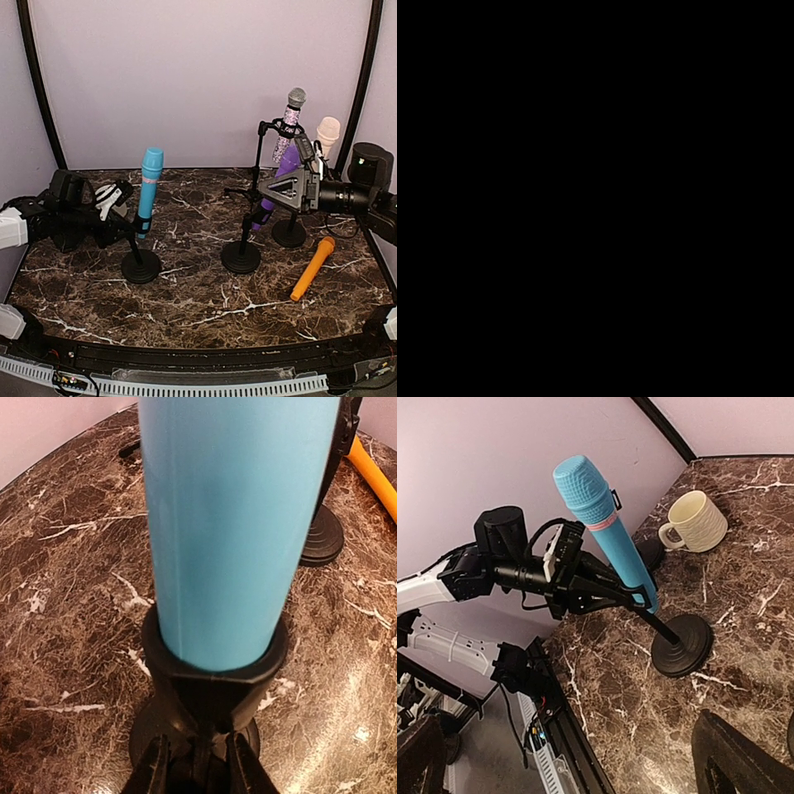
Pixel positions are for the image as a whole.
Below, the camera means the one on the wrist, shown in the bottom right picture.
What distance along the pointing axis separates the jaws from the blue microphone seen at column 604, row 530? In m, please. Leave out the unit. 0.227
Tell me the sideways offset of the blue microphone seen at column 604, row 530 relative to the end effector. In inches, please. right by 1.3
